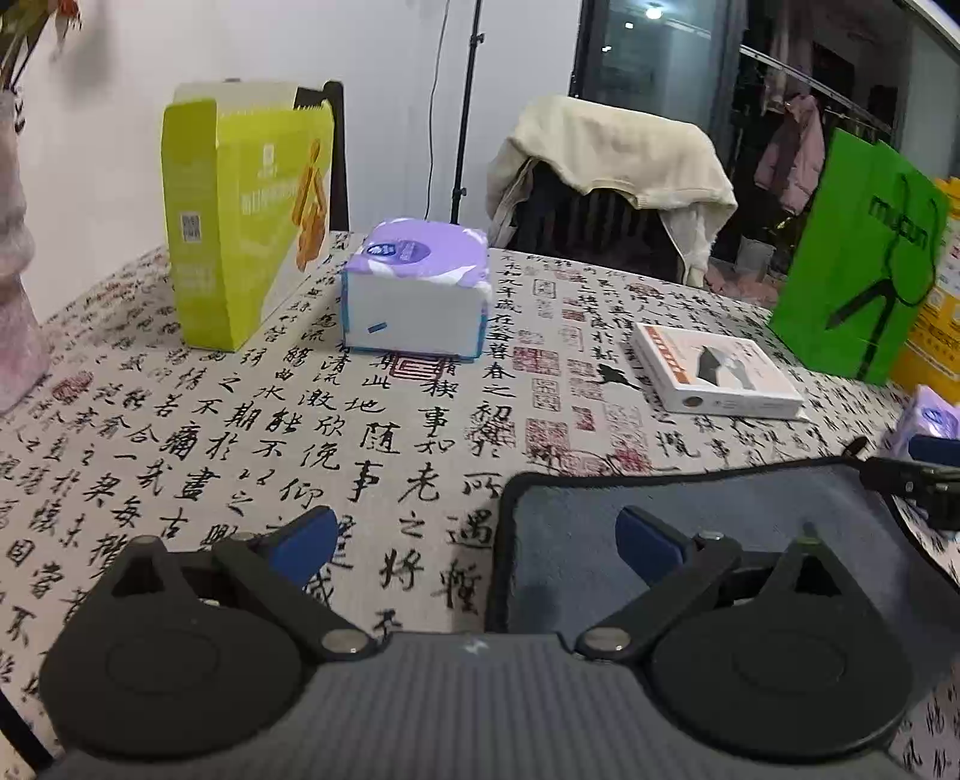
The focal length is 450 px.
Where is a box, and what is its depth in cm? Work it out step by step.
Location: (418, 291)
Edges: (342, 279), (491, 294)
Apparent size = √((491 − 342)² + (294 − 279)²) = 150 px
Real size ≈ 9.8 cm
Depth = focal length × real size / apparent size = 450 × 9.8 / 150 = 29.4 cm
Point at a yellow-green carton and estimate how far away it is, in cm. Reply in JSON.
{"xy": [245, 161], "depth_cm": 24.0}
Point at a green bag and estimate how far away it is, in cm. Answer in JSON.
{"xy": [841, 304], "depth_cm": 35.6}
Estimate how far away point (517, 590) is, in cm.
16.3
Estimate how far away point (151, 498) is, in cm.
18.5
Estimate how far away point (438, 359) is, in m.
0.317
